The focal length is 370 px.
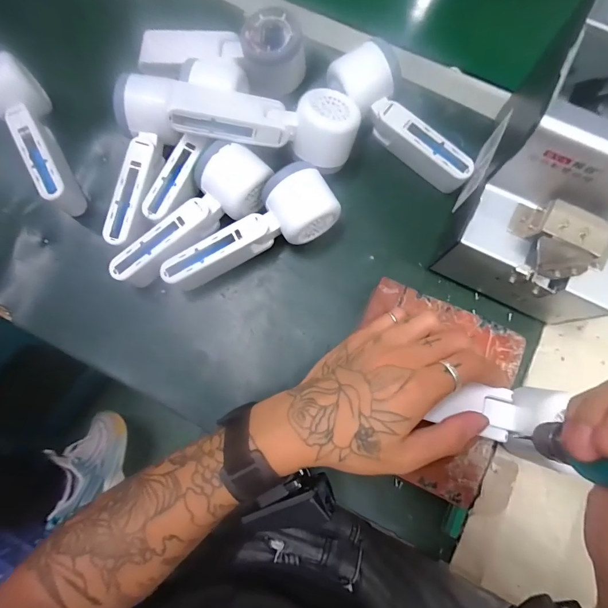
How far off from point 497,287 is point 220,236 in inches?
10.18

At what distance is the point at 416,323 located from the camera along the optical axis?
0.892 ft

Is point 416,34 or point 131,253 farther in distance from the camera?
point 416,34

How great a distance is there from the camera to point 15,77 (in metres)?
0.346

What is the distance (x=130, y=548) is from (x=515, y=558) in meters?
0.301

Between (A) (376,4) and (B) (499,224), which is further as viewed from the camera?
(A) (376,4)

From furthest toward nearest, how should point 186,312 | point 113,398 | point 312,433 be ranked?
1. point 113,398
2. point 186,312
3. point 312,433

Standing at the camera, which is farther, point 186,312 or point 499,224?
point 186,312

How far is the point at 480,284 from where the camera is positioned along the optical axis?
348 millimetres

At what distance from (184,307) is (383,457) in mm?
225

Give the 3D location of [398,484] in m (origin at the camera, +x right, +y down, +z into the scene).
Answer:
(0.082, 0.156, 0.318)

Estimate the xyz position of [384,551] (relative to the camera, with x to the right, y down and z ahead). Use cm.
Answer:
(9.2, 28.2, 41.9)

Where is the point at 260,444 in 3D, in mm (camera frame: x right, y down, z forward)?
(-30, 98, 255)

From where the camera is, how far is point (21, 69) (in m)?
0.353

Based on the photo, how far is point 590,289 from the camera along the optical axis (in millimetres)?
267

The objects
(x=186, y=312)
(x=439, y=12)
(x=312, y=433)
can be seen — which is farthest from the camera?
(x=439, y=12)

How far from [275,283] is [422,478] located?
20.7cm

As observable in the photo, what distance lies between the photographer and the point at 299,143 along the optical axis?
0.335 meters

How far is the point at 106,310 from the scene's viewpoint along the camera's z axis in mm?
352

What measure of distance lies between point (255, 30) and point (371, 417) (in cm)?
36.1

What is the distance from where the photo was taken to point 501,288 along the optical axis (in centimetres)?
34.4

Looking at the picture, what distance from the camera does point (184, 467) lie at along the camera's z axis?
0.269 m

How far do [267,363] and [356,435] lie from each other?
0.125 metres
